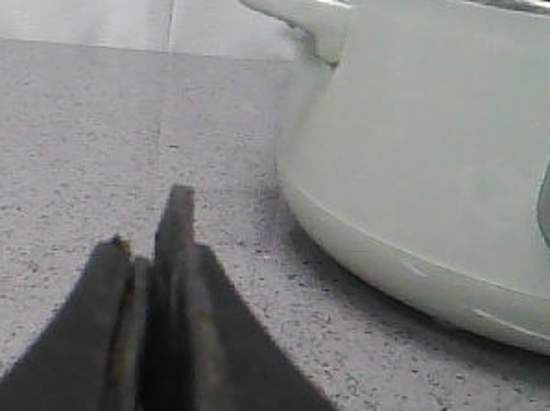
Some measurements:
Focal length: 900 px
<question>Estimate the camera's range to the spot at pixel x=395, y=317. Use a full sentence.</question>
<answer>Measured from the camera, the spot at pixel x=395, y=317 is 0.377 m away.</answer>
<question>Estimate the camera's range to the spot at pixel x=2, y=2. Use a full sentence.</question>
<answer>Measured from the camera, the spot at pixel x=2, y=2 is 0.736 m away.</answer>
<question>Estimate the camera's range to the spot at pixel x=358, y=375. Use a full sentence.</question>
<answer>Measured from the camera, the spot at pixel x=358, y=375 is 0.333 m away.</answer>
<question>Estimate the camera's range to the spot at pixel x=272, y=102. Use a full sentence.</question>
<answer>Measured from the camera, the spot at pixel x=272, y=102 is 0.662 m away.</answer>
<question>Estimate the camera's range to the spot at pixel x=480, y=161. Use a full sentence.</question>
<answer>Measured from the camera, the spot at pixel x=480, y=161 is 0.323 m away.</answer>
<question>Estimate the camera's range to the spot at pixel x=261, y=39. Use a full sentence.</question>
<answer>Measured from the camera, the spot at pixel x=261, y=39 is 0.786 m away.</answer>
